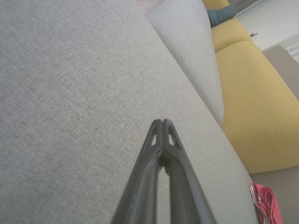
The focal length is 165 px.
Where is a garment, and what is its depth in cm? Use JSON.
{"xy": [266, 200], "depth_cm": 49.5}
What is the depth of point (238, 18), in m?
2.863
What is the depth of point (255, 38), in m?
2.044
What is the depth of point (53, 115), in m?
0.134
